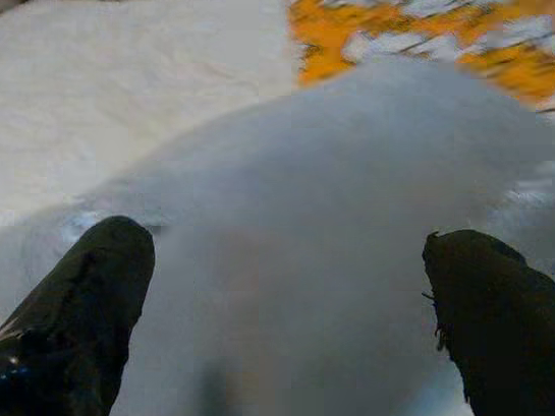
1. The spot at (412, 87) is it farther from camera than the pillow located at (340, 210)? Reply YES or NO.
YES
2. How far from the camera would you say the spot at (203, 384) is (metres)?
0.141
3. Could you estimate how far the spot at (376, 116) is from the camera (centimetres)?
24.4
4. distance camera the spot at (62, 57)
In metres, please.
0.719
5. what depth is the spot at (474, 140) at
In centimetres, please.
24.4
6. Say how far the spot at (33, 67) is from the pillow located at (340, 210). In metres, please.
0.712
